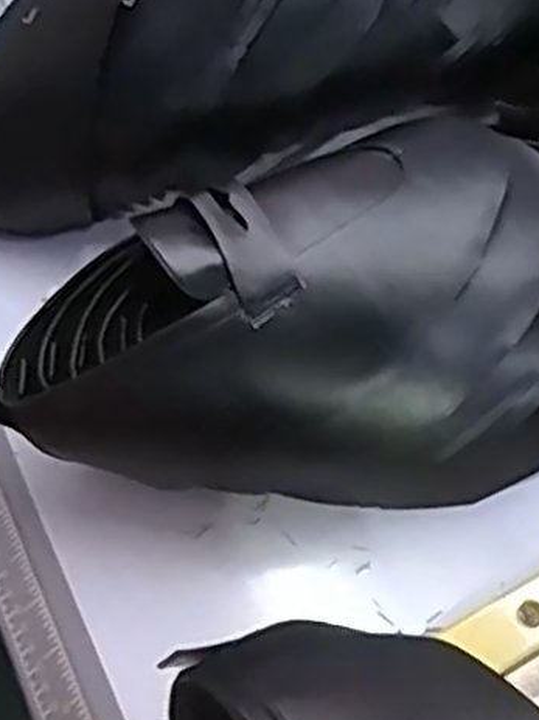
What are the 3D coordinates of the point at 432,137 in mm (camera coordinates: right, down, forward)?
(80, -109, 454)

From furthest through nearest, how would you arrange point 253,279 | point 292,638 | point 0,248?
point 0,248 → point 253,279 → point 292,638

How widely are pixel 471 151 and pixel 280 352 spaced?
136 millimetres

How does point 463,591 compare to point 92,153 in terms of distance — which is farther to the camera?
point 92,153

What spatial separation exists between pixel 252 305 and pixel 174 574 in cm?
14.1

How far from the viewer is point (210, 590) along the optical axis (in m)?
0.450

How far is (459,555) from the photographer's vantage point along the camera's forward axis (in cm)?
46.0

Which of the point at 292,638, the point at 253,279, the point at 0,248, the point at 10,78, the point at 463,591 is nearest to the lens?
the point at 292,638

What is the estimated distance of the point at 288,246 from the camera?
0.405 metres

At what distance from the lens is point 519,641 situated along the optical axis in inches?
16.82

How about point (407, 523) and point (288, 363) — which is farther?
point (407, 523)

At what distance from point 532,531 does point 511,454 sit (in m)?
0.040

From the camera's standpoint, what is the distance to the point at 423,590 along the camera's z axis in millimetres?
451

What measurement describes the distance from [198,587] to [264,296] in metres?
0.147

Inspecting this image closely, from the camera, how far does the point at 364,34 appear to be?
0.509 metres

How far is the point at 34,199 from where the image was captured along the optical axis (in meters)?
0.524

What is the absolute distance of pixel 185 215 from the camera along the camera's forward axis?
0.421 m

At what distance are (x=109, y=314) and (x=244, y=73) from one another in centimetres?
15.5

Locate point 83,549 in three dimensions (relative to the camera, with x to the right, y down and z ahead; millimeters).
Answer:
(-88, 90, 453)

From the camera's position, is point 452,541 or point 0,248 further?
point 0,248

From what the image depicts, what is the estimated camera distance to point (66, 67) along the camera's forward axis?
499mm

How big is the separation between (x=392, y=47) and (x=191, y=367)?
9.21 inches

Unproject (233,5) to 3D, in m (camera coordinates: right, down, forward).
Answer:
(-0.019, -0.188, 0.495)
